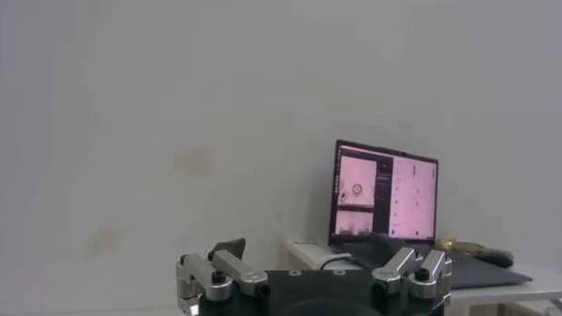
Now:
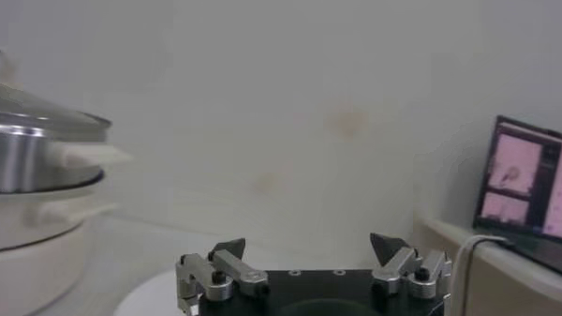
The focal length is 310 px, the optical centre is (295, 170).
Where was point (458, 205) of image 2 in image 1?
[319, 224]
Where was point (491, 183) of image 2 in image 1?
[340, 201]
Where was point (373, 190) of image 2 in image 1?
[234, 224]
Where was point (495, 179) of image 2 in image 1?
[343, 197]
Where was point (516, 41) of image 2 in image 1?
[346, 72]
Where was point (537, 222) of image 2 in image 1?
[382, 229]
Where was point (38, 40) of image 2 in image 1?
out of view
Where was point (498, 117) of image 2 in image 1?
[337, 141]
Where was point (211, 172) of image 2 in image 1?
[33, 236]
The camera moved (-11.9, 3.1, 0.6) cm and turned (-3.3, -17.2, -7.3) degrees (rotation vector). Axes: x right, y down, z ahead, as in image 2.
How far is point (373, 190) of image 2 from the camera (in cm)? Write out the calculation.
In image 1: (234, 224)
Lens distortion: small
Without the rotation = (234, 224) rotated by (3.3, 17.2, 7.3) degrees = (323, 203)
Parallax in x = 323 - 373 = -50 px
Pixels from centre = 323 - 295 = 28 px
Depth = (focal length * move right - pixels from centre * move ahead) / parallax = (310 * (-11.9) - 28 * 0.6) / (-50) = (-3689 - 16.8) / (-50) = -3705.8 / (-50) = 74.1 cm
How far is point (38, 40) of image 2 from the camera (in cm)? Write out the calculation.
In image 1: out of view, so can't triangulate
Depth: about 60.3 cm
